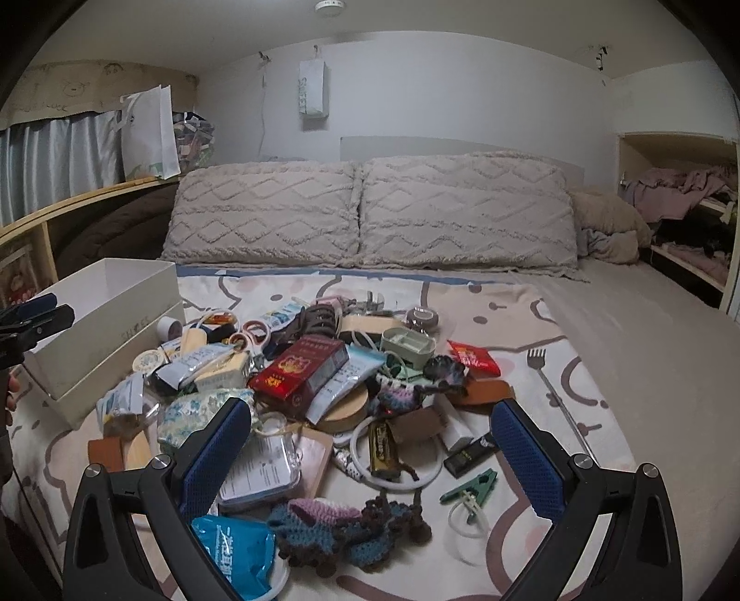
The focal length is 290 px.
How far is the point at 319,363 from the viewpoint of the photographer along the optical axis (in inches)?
9.93

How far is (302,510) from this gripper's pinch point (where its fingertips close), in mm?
98

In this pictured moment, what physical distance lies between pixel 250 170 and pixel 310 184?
0.751ft

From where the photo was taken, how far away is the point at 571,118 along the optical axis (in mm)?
844

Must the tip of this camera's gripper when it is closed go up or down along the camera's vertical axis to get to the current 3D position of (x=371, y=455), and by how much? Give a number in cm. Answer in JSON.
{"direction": "down", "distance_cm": 7.5}

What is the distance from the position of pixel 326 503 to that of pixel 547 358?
32.2 centimetres

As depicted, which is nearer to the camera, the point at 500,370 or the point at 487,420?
the point at 487,420

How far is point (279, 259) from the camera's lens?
74.3 cm

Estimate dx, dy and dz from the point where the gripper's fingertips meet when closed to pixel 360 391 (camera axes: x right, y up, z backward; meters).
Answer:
(-0.012, -0.032, -0.134)

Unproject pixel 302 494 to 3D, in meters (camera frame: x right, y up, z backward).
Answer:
(-0.050, -0.127, -0.174)

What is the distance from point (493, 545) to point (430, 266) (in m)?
0.646

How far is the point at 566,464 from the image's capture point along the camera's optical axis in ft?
0.200

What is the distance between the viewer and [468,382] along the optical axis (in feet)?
1.010

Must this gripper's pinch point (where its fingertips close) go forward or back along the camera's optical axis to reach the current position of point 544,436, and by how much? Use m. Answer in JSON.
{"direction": "back", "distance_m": 0.054}

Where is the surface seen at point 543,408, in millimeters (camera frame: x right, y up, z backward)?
(183, -97, -257)

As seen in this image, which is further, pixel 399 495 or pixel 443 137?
pixel 443 137

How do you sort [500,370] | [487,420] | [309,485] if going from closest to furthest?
1. [309,485]
2. [487,420]
3. [500,370]

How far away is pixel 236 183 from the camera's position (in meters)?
0.763

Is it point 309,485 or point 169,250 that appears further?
point 169,250

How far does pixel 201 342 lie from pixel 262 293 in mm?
201

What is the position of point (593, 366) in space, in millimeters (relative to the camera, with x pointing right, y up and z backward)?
(315, -69, -315)

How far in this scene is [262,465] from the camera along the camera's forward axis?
183mm

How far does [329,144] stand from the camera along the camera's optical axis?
3.637 ft

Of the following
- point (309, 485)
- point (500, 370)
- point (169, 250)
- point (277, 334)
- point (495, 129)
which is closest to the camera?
point (309, 485)

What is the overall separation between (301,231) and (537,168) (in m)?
0.749

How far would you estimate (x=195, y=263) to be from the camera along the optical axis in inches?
29.31

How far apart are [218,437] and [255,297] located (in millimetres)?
480
